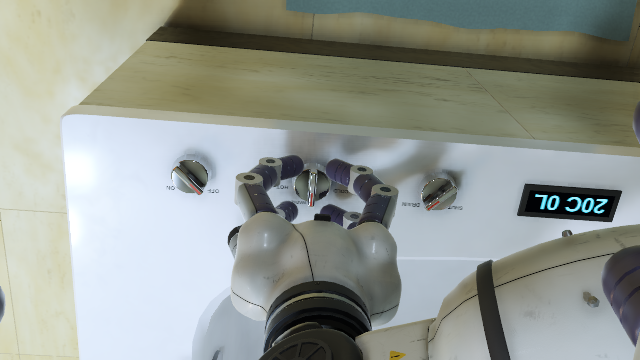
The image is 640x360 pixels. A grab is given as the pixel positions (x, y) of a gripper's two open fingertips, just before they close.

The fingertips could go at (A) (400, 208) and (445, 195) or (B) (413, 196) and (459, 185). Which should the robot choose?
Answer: B

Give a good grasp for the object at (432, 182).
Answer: [[408, 205], [461, 168]]

